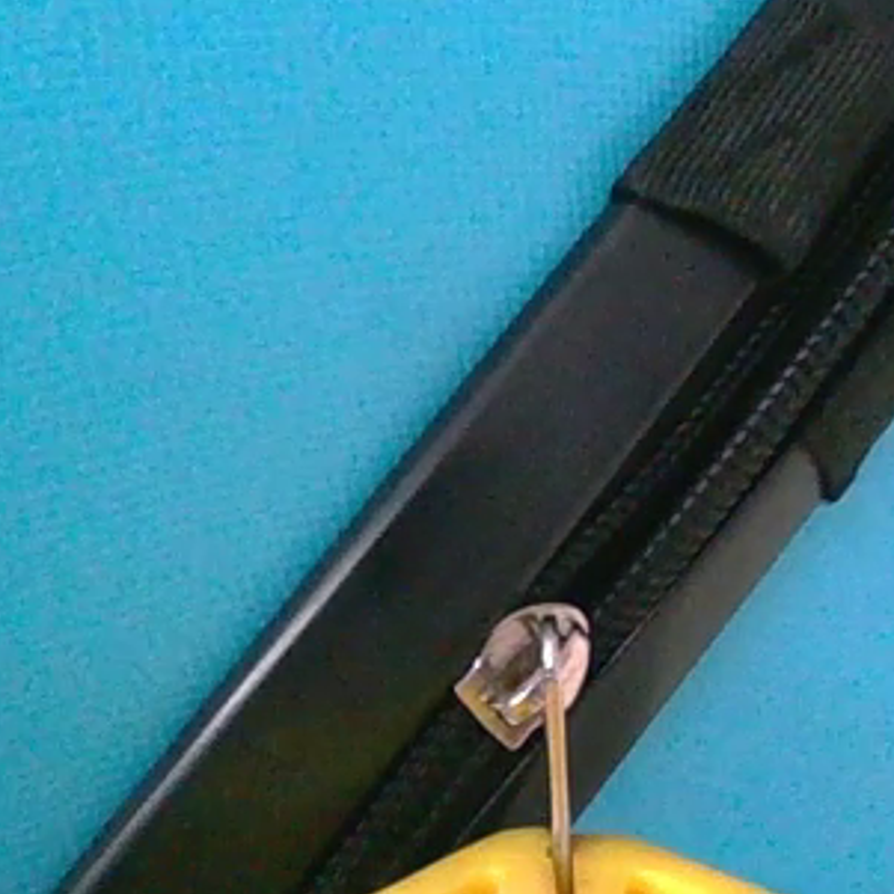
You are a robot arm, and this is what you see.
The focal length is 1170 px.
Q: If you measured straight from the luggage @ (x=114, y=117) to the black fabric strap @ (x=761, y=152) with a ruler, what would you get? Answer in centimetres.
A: 5.0 centimetres
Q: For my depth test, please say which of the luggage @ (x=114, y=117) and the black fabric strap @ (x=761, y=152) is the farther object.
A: the black fabric strap
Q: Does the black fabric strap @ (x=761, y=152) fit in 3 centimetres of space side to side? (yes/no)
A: yes
